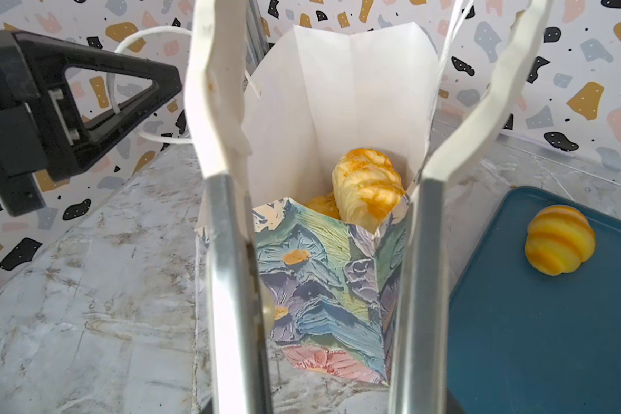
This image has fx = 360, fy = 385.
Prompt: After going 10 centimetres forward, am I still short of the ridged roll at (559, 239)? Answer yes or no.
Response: Yes

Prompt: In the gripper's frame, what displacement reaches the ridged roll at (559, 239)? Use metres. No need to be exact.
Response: 0.26 to the right, then 0.14 down, then 0.28 forward

